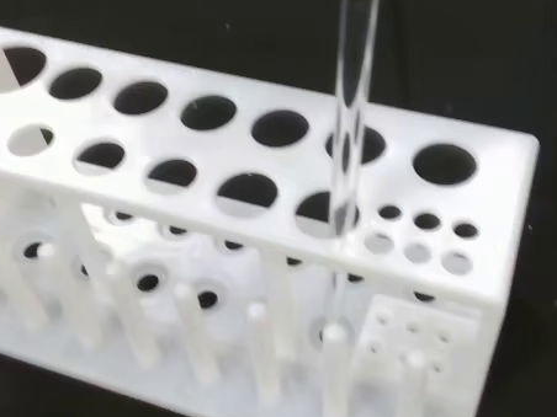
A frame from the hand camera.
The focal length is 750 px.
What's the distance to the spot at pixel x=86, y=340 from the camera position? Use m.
0.312 metres

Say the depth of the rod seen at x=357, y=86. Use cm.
18.4 centimetres

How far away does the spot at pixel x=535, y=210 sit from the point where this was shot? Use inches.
13.8 inches

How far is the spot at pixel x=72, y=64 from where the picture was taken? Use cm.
30.2 centimetres

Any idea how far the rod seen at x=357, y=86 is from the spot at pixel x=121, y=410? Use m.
0.184 metres

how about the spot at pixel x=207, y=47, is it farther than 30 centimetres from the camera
Yes

